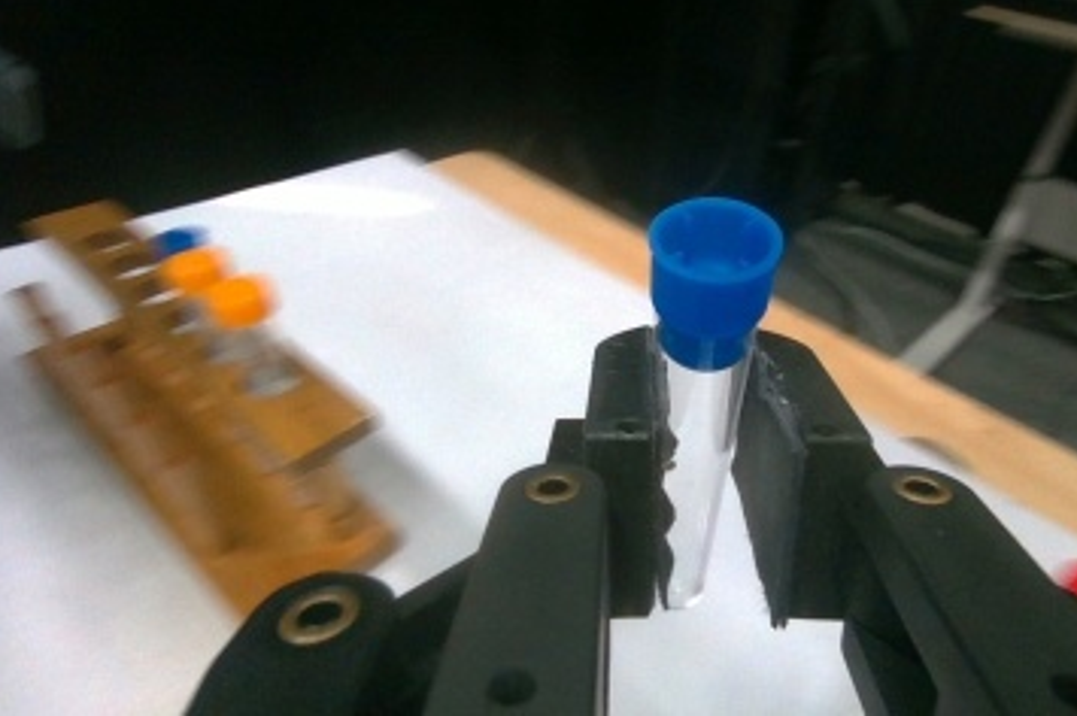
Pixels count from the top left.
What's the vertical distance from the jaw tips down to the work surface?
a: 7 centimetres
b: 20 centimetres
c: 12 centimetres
b
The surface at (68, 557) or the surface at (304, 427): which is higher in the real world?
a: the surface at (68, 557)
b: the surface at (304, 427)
b
